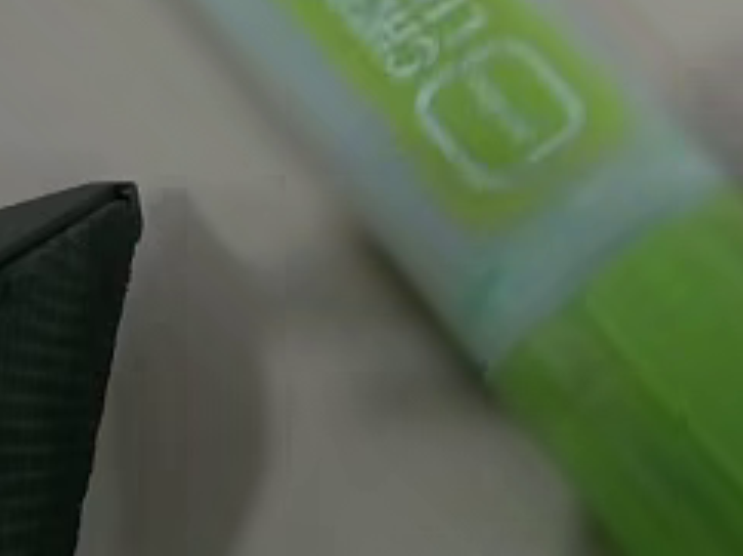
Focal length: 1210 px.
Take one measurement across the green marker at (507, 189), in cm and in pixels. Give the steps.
Actual size ≈ 2.5 cm
Edges: (413, 276), (628, 80)
Apparent size = sqrt((628 - 413)^2 + (276 - 80)^2) = 291 px
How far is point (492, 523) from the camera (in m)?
0.098
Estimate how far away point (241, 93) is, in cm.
11.4
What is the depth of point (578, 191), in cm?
9.8
